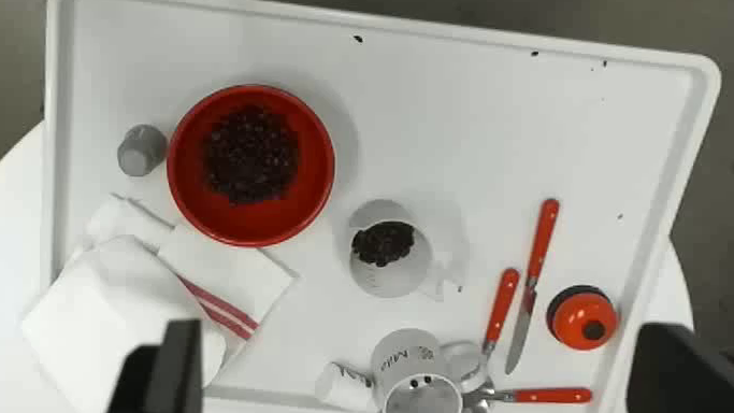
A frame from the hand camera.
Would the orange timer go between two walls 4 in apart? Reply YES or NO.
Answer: YES
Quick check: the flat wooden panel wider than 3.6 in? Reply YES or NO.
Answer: I can't find the flat wooden panel in this picture.
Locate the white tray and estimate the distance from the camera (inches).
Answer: (469, 34), 29.9 in
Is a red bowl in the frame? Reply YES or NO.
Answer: YES
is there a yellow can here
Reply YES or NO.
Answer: NO
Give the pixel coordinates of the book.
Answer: I can't tell, because I don't see any book.
